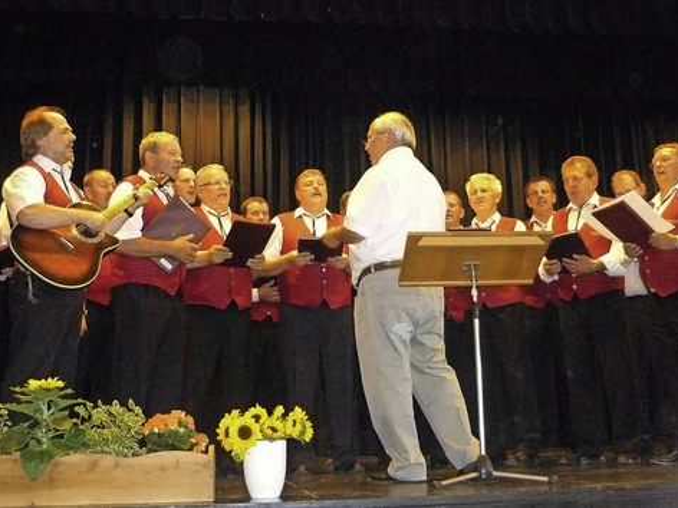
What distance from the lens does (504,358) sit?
5.27 m

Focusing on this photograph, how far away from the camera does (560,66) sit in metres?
8.11

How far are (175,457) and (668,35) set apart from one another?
239 inches

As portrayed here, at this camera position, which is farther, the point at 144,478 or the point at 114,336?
the point at 114,336

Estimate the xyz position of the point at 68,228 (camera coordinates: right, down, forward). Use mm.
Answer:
(-1202, -112, 3817)

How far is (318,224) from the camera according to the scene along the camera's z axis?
5.40m

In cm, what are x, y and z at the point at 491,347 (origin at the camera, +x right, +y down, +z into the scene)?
(97, 60, 543)

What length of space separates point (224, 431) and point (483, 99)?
5952 mm

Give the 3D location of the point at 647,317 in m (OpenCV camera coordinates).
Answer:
(1.89, 0.39, 5.26)

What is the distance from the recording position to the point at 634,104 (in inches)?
342

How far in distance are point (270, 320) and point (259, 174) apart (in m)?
2.54

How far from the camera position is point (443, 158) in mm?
8473

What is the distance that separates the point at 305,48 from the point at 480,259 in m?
4.60

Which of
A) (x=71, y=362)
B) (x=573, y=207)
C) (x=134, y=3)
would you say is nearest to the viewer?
(x=71, y=362)

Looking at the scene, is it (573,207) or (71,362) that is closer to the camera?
(71,362)

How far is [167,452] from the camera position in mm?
3188

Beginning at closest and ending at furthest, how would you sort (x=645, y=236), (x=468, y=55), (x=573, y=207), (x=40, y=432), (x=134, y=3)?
(x=40, y=432)
(x=645, y=236)
(x=573, y=207)
(x=134, y=3)
(x=468, y=55)

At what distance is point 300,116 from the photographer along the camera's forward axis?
8.16 meters

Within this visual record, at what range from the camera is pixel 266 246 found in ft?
16.2

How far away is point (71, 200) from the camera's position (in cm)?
391

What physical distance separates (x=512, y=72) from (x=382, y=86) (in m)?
1.27

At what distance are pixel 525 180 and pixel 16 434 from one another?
638cm

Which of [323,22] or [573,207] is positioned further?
[323,22]
